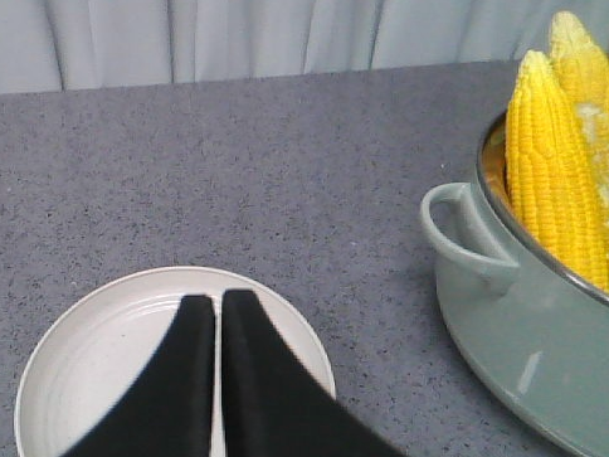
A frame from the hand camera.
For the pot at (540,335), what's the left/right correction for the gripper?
17.4cm right
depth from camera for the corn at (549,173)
37.0cm
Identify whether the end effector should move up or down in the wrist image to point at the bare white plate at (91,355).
Down
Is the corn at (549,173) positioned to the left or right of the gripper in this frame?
Right
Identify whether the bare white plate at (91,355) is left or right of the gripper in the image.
Left
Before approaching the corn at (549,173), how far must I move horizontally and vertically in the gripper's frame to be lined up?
20.0cm right / 6.2cm down
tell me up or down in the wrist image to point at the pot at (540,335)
Down
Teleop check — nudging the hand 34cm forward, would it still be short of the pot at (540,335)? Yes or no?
No
